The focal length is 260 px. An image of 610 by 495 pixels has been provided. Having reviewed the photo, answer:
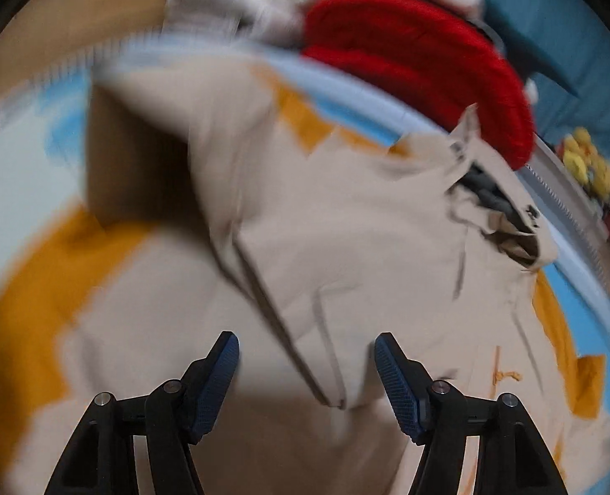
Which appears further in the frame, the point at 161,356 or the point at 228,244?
the point at 228,244

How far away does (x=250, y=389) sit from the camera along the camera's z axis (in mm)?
110

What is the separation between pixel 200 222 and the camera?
155 millimetres

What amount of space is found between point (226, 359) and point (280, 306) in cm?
3.9

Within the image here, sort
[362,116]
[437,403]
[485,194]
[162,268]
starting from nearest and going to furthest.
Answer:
[437,403] → [162,268] → [485,194] → [362,116]

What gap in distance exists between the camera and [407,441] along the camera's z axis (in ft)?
0.356

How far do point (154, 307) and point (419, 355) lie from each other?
15.7 cm

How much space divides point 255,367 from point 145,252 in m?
0.093

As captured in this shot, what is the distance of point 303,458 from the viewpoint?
0.095m

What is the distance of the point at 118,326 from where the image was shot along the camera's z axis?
105 mm

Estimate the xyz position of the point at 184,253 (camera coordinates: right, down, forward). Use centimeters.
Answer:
(-7.1, 0.3, 14.0)

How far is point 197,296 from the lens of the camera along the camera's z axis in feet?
0.422

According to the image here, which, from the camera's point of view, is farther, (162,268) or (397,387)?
(162,268)

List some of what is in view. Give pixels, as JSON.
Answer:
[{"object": "jacket", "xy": [345, 243]}]

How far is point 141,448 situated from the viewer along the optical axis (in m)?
0.075

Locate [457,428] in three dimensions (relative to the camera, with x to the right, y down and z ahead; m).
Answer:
(0.044, 0.051, 0.050)

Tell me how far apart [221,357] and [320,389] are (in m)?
0.055

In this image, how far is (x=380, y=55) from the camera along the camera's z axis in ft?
1.291
